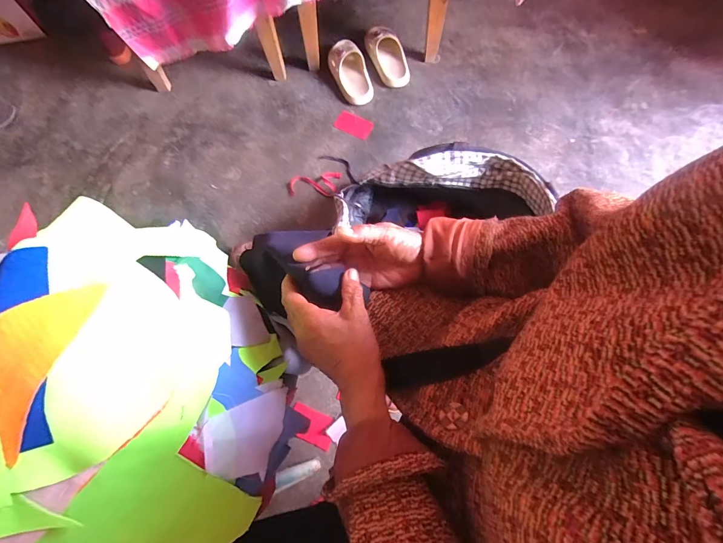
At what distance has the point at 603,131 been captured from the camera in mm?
981

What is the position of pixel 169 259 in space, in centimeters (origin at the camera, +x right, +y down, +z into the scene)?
(-19.4, -1.3, 36.9)

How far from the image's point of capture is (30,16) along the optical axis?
1084 mm

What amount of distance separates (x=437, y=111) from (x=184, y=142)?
710 millimetres

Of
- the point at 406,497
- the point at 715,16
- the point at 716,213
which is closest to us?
the point at 716,213

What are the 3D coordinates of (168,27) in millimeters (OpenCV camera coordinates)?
(-460, -581, 869)

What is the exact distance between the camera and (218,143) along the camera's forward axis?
100.9cm

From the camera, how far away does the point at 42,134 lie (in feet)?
3.379

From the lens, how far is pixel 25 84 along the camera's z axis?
3.532ft

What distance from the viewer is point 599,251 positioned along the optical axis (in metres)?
0.265

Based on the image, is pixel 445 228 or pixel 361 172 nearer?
pixel 445 228

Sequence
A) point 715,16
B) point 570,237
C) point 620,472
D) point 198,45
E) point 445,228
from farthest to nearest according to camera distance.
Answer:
point 715,16 > point 198,45 > point 445,228 > point 570,237 > point 620,472

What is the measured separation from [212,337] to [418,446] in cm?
20.8

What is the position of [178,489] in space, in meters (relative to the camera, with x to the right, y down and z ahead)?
(-0.143, 0.171, 0.285)

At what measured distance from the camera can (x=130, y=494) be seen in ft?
0.862

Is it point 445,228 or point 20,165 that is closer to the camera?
point 445,228

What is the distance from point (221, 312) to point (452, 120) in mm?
889

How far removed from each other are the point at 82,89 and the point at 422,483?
4.523 ft

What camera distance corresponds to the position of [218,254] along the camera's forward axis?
1.428 ft

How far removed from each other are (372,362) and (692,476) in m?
0.236

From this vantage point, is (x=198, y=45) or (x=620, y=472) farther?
(x=198, y=45)

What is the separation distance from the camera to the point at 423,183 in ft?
2.583

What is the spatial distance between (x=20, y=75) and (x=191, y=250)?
1.228 m
